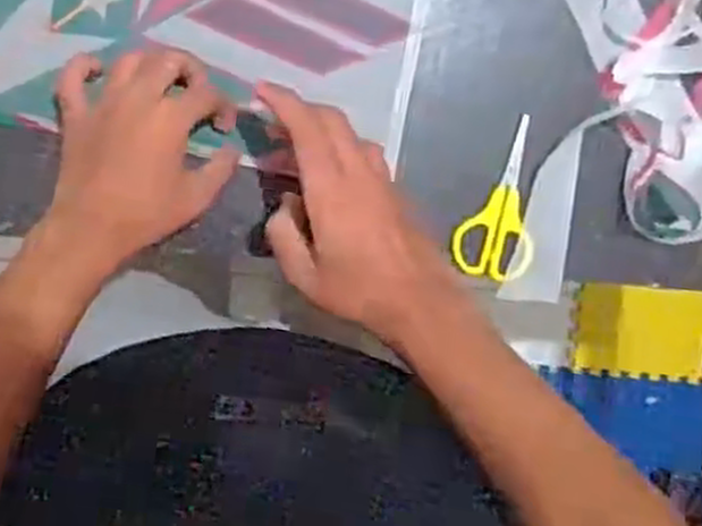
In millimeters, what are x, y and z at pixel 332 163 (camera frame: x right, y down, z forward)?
(-11, -60, 530)

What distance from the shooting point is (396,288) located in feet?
1.708

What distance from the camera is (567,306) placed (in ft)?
4.781

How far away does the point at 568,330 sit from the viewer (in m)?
1.465

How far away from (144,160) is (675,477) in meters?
1.171

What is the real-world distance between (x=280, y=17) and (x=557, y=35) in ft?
0.623

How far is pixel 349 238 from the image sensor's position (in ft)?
1.723

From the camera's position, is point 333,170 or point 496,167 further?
point 496,167

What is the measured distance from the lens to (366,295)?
52.2cm

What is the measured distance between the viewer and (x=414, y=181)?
2.061 feet

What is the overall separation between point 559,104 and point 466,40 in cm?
7.8

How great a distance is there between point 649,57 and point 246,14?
0.277 metres

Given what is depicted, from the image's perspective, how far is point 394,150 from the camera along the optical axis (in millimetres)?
623

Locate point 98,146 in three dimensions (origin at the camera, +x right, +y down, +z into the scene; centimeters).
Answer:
(-15.1, -6.9, 50.9)

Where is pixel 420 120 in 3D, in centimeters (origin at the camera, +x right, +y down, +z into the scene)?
(4.7, -10.1, 62.3)

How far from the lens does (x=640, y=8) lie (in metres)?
0.620

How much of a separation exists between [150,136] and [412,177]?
195 mm

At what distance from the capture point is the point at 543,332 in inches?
57.85

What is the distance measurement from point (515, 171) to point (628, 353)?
0.907m
